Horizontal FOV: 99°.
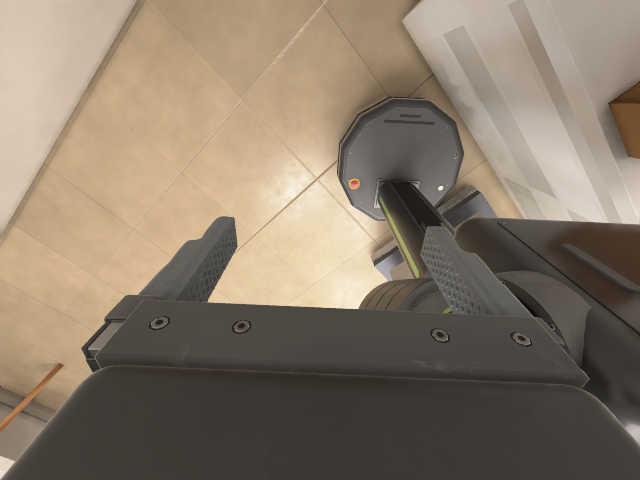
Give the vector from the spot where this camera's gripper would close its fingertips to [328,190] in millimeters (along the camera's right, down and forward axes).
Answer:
(40, -263, 1308)

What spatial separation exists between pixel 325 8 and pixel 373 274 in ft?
4.411

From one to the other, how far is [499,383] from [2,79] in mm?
1492

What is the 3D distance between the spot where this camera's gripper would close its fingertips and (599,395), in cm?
19.9

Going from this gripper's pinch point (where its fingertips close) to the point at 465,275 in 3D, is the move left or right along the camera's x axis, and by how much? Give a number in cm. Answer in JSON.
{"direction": "right", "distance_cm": 5.6}

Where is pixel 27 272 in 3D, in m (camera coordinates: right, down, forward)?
(-1.893, 0.210, 1.781)

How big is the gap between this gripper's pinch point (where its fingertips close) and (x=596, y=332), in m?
0.200

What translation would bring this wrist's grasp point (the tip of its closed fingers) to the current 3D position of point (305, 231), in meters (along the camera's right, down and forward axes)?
(-0.090, -0.047, 1.431)

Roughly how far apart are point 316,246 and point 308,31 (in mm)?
1034

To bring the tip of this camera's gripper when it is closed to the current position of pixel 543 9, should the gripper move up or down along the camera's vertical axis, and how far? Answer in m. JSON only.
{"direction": "up", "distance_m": 0.349}

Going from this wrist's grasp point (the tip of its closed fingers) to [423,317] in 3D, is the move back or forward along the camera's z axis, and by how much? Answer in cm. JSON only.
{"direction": "back", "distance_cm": 8.8}

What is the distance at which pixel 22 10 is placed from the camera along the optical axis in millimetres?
799

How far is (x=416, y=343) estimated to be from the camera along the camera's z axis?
67 mm

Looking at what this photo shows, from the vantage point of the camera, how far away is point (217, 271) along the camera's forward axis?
0.134 m

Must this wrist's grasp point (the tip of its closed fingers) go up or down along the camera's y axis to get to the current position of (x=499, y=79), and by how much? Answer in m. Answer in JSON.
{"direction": "up", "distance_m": 0.463}

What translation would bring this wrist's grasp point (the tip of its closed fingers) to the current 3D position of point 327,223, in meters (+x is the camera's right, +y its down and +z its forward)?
(0.037, -0.092, 1.403)

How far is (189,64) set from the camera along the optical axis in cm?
120.8

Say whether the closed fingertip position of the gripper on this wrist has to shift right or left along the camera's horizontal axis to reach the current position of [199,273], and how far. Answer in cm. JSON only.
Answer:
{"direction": "left", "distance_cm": 5.6}

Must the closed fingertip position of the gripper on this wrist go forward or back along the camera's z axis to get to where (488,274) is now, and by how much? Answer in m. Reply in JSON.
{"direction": "back", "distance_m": 0.046}

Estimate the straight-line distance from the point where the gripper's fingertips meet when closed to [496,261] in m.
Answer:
0.218
